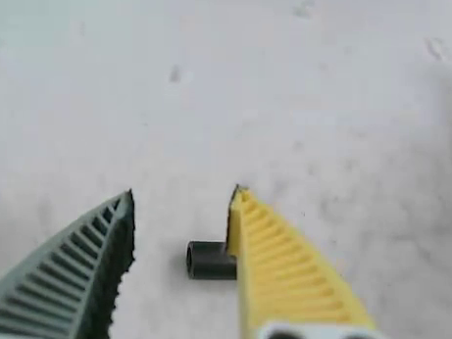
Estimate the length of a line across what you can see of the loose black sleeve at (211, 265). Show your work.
Physical span ≈ 1.7 cm
Edges: (211, 241), (211, 279)
Span in pixels = 279 - 241 = 38 px
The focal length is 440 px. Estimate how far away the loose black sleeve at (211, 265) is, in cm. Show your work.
Distance = focal length * physical span / span in pixels = 440 * 1.7 / 38 = 19.7 cm
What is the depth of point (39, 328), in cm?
7.8
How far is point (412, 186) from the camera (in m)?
0.26
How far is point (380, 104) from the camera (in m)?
0.30
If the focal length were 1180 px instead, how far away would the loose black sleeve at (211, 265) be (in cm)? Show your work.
Distance = focal length * physical span / span in pixels = 1180 * 1.7 / 38 = 52.8 cm
